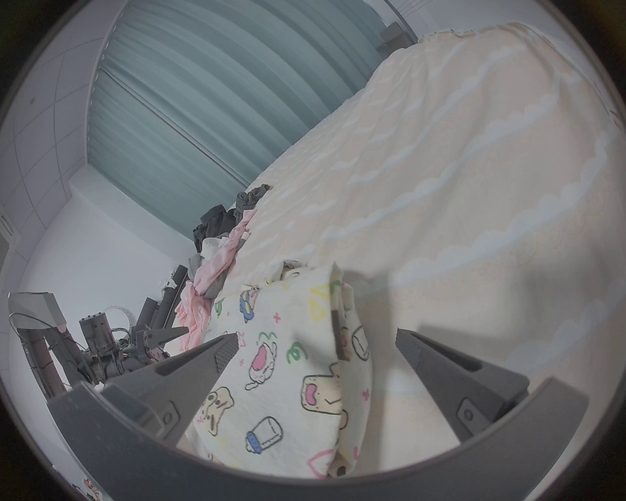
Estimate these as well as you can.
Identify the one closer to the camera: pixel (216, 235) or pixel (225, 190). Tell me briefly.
pixel (216, 235)
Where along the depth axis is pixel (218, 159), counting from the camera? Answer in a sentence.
Its depth is about 134.4 cm.
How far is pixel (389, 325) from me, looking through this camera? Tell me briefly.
11.0 cm.
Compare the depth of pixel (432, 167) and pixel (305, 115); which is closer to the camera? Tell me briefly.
Pixel (432, 167), it seems.
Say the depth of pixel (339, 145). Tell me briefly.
Around 35.4 cm.
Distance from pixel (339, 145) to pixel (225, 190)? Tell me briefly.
Just about 166.7 cm.
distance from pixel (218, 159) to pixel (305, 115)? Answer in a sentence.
They're about 90.1 cm apart.
